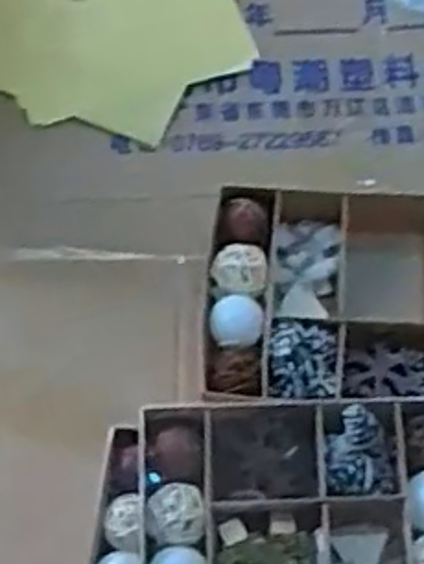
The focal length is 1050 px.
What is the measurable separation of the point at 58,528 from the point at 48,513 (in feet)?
0.04

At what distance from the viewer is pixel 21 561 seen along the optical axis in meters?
0.70

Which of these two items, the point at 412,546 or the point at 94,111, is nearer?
the point at 412,546

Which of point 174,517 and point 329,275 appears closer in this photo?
point 174,517

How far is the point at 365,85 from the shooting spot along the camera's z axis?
872mm

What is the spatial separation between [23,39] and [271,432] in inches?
16.55

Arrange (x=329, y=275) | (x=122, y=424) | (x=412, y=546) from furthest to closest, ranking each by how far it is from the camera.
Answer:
(x=329, y=275), (x=122, y=424), (x=412, y=546)

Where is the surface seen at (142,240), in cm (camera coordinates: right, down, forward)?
(-5.3, -3.2, 81.4)

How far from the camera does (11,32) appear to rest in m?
0.89

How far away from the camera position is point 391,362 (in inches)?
29.16

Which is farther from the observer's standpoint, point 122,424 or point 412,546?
point 122,424

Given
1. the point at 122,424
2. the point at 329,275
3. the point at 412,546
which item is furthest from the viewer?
the point at 329,275

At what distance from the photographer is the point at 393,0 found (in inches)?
35.65

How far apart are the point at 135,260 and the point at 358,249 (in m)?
0.17

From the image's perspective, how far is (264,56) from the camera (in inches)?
34.83

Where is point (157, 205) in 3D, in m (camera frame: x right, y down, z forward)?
(-0.043, -0.060, 0.827)

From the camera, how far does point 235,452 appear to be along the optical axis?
0.66 metres

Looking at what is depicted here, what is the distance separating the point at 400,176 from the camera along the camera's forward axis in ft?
2.79

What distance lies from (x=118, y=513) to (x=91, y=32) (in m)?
0.41

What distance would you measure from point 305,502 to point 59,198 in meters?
0.33

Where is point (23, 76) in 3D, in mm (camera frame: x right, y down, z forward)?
(-156, -170, 877)

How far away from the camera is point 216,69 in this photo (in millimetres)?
879
